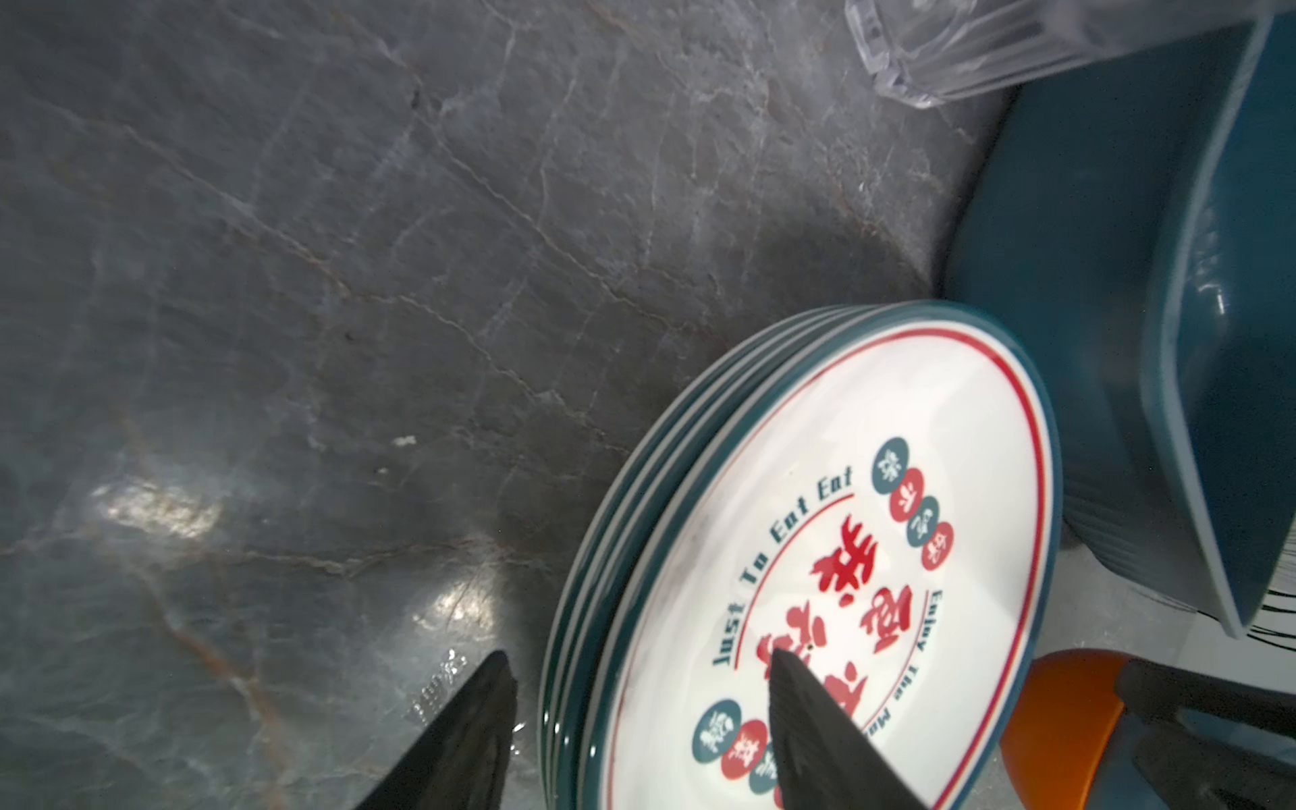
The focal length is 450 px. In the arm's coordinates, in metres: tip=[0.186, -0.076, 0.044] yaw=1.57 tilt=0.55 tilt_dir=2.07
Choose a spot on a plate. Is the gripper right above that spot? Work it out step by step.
Plate: pixel (852, 538)
Spot straight below the gripper: (637, 670)
Error right in the image ≈ 0.089 m
Error up in the image ≈ 0.000 m
Image right, in the arm's axes = (cos(yaw), sin(yaw)) = (cos(1.57), sin(1.57)) = (0.001, 1.000)
Image up, in the arm's axes = (-sin(yaw), cos(yaw)) = (-1.000, 0.001)
Move = error right × image right + error up × image up = 0.089 × (0.001, 1.000) + 0.000 × (-1.000, 0.001) = (0.000, 0.089) m
Goal = tip + move = (0.186, -0.076) + (0.000, 0.089) = (0.186, 0.013) m
Distance to move = √(0.000² + 0.089²) = 0.089 m
Lined up (within 0.02 m)? 0.089 ≥ 0.02, so no
